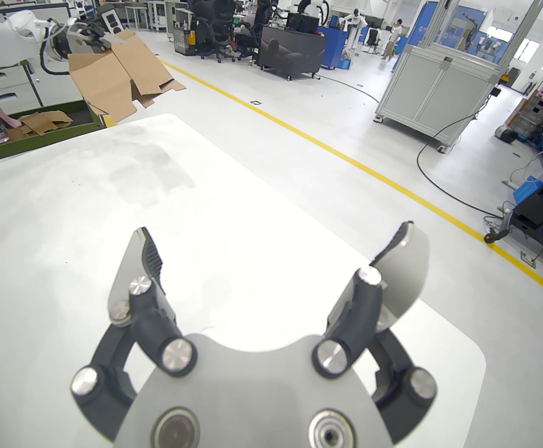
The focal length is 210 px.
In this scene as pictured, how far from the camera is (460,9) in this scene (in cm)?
183.2

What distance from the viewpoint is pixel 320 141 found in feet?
6.725

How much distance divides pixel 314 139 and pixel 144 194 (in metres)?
1.951

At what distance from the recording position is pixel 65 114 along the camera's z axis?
2.487ft

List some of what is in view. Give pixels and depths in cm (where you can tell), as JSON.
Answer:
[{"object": "dark green cart", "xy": [58, 137]}, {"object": "carton", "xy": [118, 79], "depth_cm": 33.1}]

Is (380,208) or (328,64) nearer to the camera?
(380,208)

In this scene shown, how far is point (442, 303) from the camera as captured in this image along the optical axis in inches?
42.02

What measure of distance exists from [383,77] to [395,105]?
9.410 ft

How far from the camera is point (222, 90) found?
2.586 metres

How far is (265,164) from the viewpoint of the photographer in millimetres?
1630

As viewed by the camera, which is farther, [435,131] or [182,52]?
[182,52]

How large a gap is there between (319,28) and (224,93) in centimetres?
295.5

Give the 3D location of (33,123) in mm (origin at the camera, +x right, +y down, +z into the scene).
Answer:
(-919, -385, 656)

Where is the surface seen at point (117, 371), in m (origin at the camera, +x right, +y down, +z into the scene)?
(-0.054, 0.051, 0.067)

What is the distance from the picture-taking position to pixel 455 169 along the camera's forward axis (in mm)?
2166

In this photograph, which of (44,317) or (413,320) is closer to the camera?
(44,317)

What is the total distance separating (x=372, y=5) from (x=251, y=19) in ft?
12.423

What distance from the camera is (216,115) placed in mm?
2086
